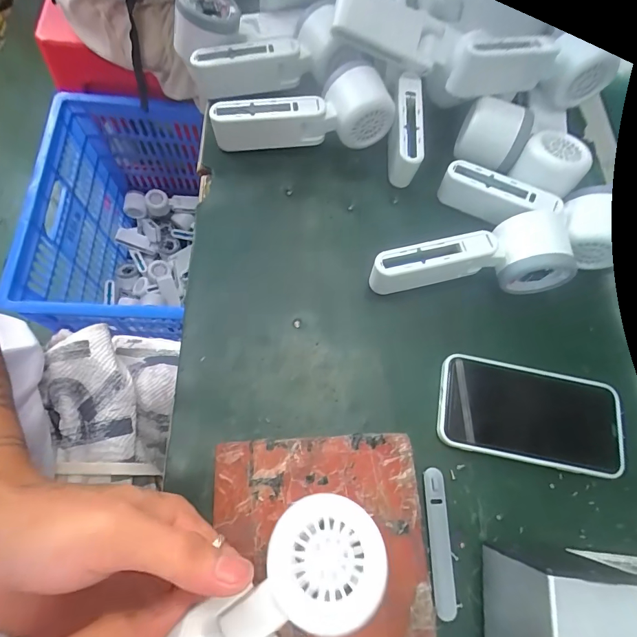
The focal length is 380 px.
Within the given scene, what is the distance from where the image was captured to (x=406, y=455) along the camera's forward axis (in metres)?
0.255

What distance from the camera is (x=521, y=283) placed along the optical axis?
345 millimetres

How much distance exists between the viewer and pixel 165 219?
102.5 centimetres

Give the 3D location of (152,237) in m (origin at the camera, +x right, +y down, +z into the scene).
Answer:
(-0.456, -0.222, 1.054)

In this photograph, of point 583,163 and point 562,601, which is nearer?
point 562,601

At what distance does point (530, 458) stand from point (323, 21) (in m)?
0.445

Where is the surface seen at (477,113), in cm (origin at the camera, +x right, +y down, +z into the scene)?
(14.3, -18.5, 34.7)

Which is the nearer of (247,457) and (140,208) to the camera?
(247,457)

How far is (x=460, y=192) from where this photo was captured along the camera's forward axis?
1.160 ft

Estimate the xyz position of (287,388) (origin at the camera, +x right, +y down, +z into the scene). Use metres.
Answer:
(-0.024, 0.055, 0.303)

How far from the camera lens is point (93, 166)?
89.0 cm

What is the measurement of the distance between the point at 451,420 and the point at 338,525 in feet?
0.472

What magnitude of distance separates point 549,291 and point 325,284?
203 millimetres

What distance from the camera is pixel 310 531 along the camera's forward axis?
0.614ft

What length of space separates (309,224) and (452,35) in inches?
8.84

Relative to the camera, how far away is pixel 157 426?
0.436 m

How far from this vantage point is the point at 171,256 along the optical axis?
3.247ft

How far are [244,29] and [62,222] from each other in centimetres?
59.4

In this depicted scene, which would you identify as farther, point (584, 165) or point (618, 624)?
point (584, 165)

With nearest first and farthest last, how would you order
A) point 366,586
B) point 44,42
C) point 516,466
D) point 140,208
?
point 366,586, point 516,466, point 44,42, point 140,208

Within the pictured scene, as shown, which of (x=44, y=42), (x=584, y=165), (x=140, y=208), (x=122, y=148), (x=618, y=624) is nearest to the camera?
(x=618, y=624)

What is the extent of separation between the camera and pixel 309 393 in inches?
11.90

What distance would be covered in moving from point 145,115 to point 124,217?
34.7cm
